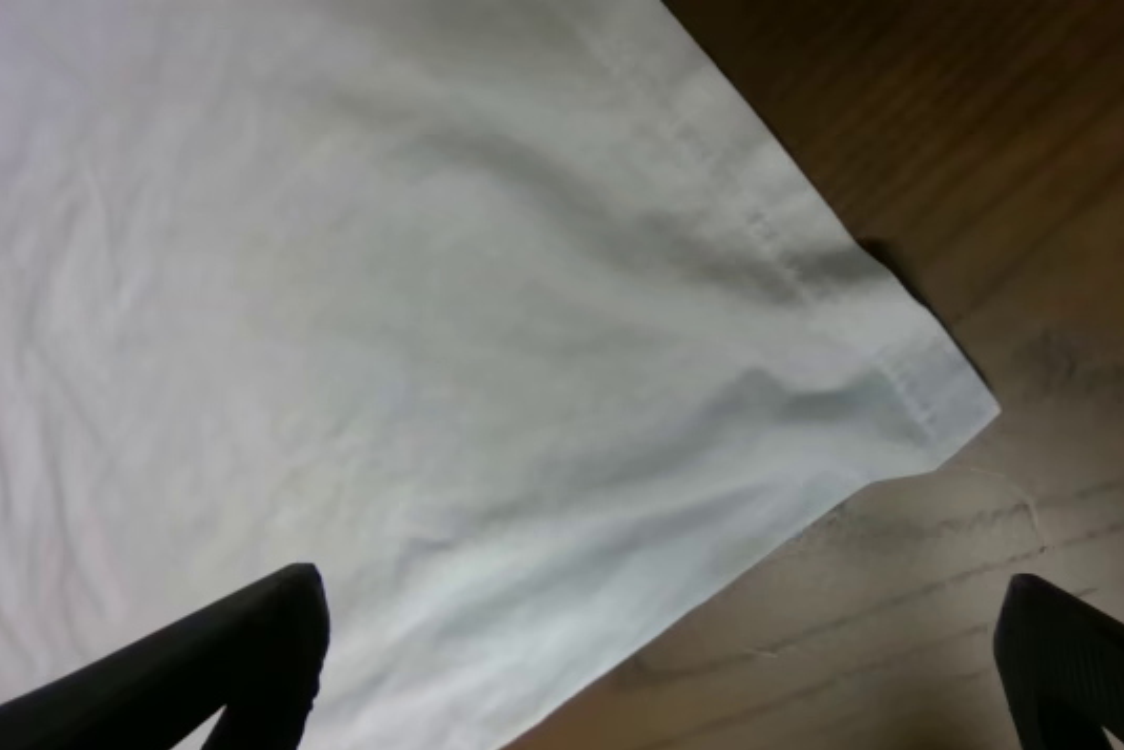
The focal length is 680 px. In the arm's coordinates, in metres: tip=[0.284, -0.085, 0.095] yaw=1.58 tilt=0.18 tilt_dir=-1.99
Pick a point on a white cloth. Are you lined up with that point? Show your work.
White cloth: pixel (461, 337)
Going straight down, the gripper lands at: (727, 369)
Offset right in the picture ≈ -0.081 m
Offset up in the picture ≈ 0.005 m
Picture right, in the arm's axes = (cos(yaw), sin(yaw)) = (cos(1.58), sin(1.58)) = (-0.009, 1.000)
Picture up, in the arm's axes = (-sin(yaw), cos(yaw)) = (-1.000, -0.009)
Move = offset right × picture right + offset up × picture up = -0.081 × (-0.009, 1.000) + 0.005 × (-1.000, -0.009) = (-0.004, -0.081) m
Goal = tip + move = (0.284, -0.085) + (-0.004, -0.081) = (0.280, -0.166) m
Length of the move = √((-0.004)² + (-0.081)²) = 0.081 m
Lined up (within 0.02 m)? 0.081 ≥ 0.02, so no
